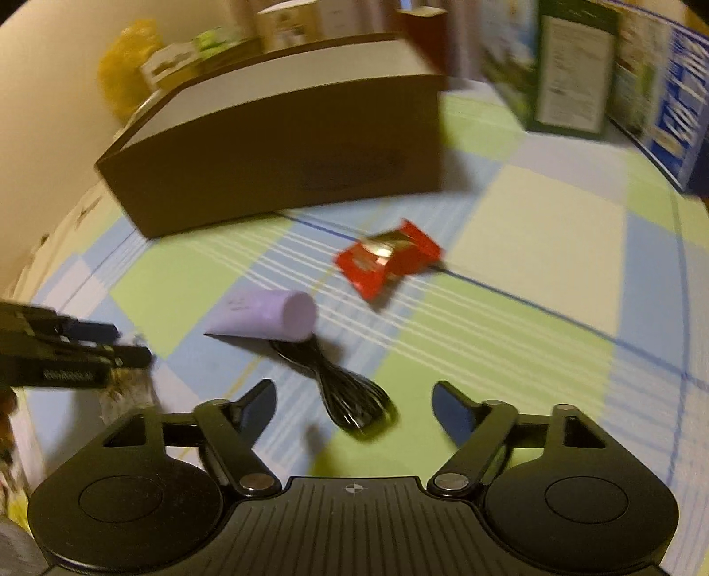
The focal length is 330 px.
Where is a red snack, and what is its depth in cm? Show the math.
Position in the image: (404, 251)
Edges: (349, 280), (425, 234)
Apparent size = sqrt((425 - 349)^2 + (280 - 234)^2) = 89 px
Real size: about 6.7 cm
Distance from the camera = focal length * real size / apparent size = 330 * 6.7 / 89 = 24.8 cm
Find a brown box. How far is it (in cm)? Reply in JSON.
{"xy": [331, 121], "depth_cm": 23.6}
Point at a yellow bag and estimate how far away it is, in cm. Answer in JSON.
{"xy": [124, 87], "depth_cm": 97.4}
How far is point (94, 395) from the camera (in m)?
0.220
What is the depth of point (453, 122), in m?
0.380
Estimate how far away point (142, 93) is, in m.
1.032
